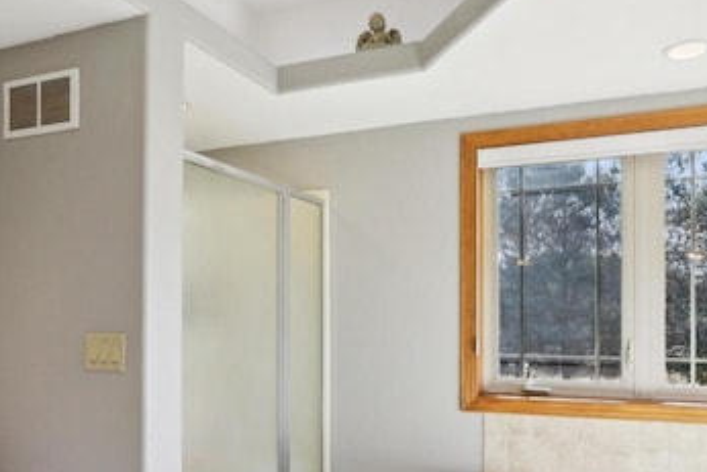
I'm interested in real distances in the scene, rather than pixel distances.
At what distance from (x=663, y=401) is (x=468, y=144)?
1450mm

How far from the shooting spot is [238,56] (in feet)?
8.08

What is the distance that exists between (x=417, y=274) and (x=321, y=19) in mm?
1205

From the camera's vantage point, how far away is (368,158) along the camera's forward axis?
3161mm

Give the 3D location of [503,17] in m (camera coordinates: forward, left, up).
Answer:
(2.02, -0.47, 0.67)

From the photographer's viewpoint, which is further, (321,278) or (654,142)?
(321,278)

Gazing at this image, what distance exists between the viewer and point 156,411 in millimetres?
1956

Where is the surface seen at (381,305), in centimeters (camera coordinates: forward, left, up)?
(306, -14, -35)

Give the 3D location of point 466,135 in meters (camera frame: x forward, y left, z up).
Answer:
(2.99, -0.54, 0.46)

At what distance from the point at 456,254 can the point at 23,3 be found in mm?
1887

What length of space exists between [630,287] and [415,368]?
41.2 inches

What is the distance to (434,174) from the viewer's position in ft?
9.93

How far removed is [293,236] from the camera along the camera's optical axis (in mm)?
2997

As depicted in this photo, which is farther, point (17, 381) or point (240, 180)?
point (240, 180)

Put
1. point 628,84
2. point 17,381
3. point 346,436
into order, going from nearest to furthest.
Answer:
1. point 17,381
2. point 628,84
3. point 346,436

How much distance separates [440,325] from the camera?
2.93 meters

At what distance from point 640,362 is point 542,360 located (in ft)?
1.41

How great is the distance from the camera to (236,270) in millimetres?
2575

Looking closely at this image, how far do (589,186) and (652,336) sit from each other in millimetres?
729

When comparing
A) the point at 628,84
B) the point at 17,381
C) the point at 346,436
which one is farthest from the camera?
the point at 346,436

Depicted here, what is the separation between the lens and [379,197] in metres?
3.12

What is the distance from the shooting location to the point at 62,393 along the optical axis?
6.75ft
